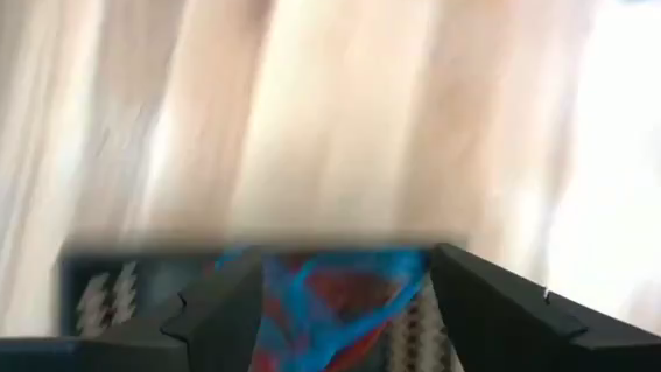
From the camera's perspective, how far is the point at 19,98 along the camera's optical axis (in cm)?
17.4

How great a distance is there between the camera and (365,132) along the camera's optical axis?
0.209m

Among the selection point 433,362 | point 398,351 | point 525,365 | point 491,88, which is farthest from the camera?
point 491,88

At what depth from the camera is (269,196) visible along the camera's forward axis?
198 mm

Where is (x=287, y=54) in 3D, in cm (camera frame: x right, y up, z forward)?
(-2.3, 7.0, 20.1)

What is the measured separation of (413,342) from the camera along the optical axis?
7.24 inches

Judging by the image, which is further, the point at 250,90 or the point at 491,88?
the point at 491,88

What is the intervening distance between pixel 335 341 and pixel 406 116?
0.126 metres

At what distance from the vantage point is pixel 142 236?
184 millimetres

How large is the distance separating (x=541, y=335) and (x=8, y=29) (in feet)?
0.783

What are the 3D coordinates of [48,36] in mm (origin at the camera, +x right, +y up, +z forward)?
(-135, 72, 177)

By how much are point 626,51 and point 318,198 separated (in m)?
0.219

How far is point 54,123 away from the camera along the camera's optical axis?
0.580ft

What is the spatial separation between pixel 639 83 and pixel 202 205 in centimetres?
27.9

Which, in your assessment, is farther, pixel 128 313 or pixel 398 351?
pixel 398 351

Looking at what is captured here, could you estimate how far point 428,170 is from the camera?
8.51 inches

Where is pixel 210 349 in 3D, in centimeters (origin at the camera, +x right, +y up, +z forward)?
(-2.1, -2.8, 6.4)

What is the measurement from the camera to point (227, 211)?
7.61 inches

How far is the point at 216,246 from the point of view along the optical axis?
0.192 m

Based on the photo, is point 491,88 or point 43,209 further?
point 491,88

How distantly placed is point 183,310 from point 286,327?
0.421ft

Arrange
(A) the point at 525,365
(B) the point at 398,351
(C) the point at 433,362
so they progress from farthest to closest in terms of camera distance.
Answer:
(B) the point at 398,351
(C) the point at 433,362
(A) the point at 525,365

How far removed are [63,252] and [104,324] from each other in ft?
0.165
